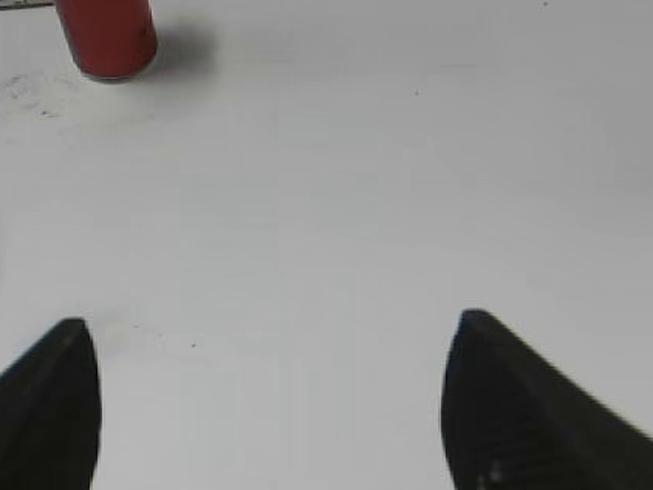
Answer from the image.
Prompt: depth from camera for point <412, 385>
Response: Its depth is about 35.8 centimetres.

Prompt: Camera-wise, point <406, 356> or point <112, 84>, which is closer?
Response: That would be point <406, 356>.

Prompt: Between point <646, 50> and point <412, 385>, what's the distance?
Response: Around 28.1 centimetres.

Prompt: Need depth of point <646, 50> from the camera.
Response: About 49.1 centimetres from the camera.

Prompt: what depth is point <166, 268> at
Response: About 39.4 centimetres.

Prompt: Can you tell how far point <410, 292> is from the camera?
Response: Estimated at 38.7 centimetres.

